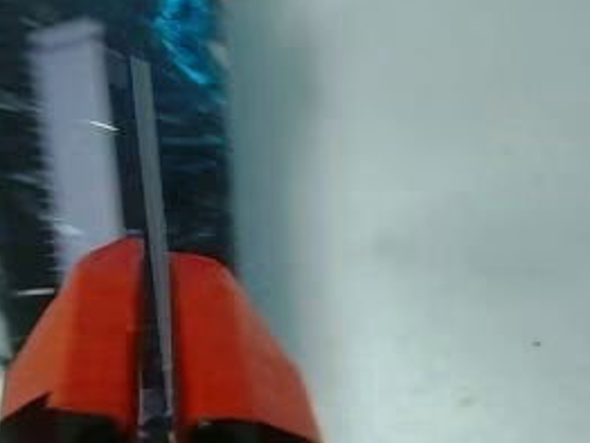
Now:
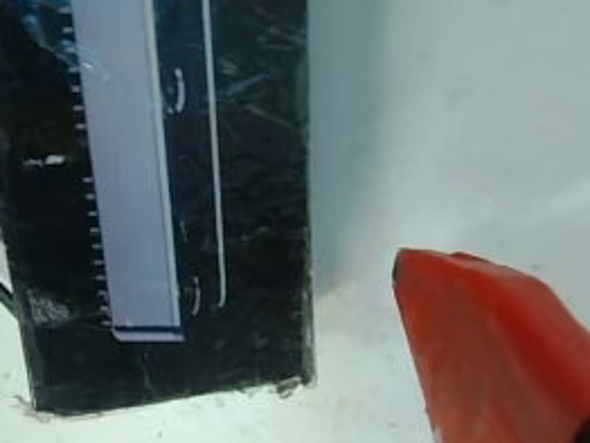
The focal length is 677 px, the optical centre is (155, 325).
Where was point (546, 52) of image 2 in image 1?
[448, 222]
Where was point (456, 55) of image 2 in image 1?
[376, 221]
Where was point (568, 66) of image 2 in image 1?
[468, 233]
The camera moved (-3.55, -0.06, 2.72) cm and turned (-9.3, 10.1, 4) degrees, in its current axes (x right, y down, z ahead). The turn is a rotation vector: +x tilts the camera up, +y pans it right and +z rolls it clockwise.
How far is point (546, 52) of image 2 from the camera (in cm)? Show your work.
Match in image 1: (448, 222)
Lens distortion: small
With the camera's turn undone = (448, 222) rotated by (9.3, -10.1, -4) degrees = (312, 99)
Disparity in x = 312 − 546 = -234 px
Pixels from centre = 312 − 155 = 157 px
Depth = (focal length × move right − pixels from centre × move ahead) / disparity = (677 × (-3.55) − 157 × 2.72) / (-234) = (-2403.35 − 427.04) / (-234) = -2830.39 / (-234) = 12.1 cm
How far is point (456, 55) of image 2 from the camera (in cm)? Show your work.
Match in image 1: (376, 221)
Lens distortion: small
With the camera's turn undone = (376, 221) rotated by (9.3, -10.1, -4) degrees = (244, 100)
Disparity in x = 244 − 456 = -212 px
Pixels from centre = 244 − 155 = 89 px
Depth = (focal length × move right − pixels from centre × move ahead) / disparity = (677 × (-3.55) − 89 × 2.72) / (-212) = (-2403.35 − 242.08) / (-212) = -2645.43 / (-212) = 12.5 cm
